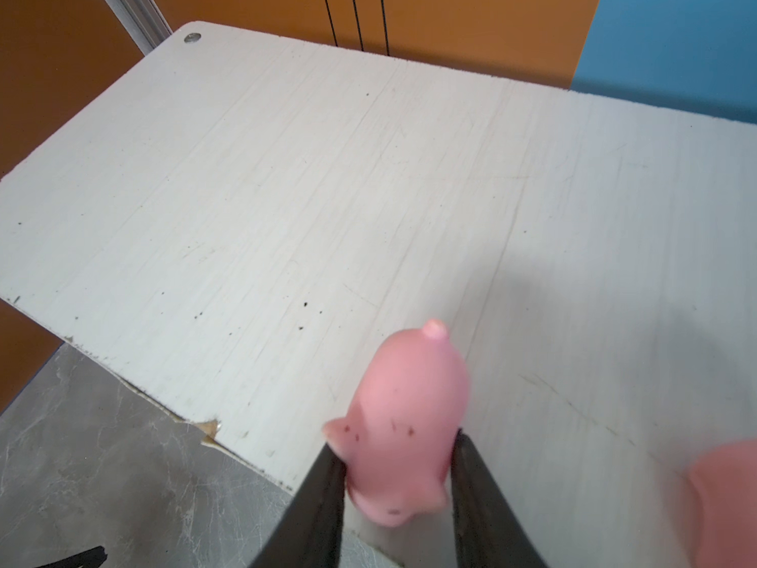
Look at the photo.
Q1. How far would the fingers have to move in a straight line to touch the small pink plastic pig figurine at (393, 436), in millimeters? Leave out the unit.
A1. 14

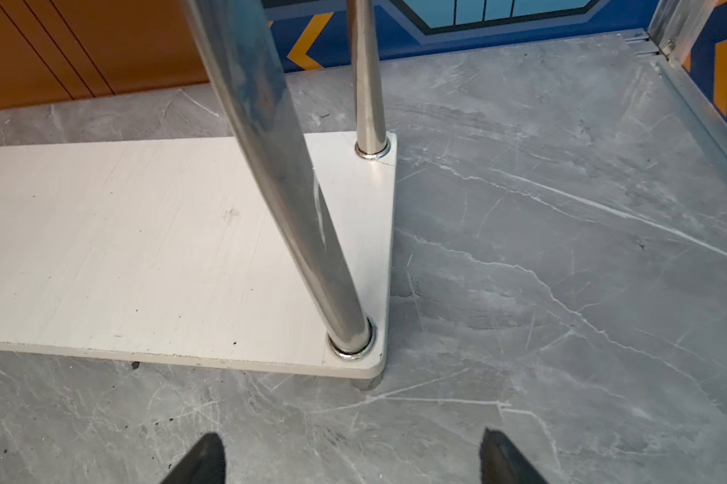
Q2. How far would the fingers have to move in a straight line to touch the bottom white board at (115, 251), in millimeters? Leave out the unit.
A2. 285

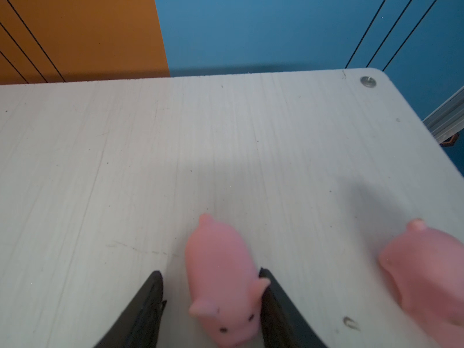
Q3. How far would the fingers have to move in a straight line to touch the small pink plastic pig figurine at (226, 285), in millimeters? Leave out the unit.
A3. 18

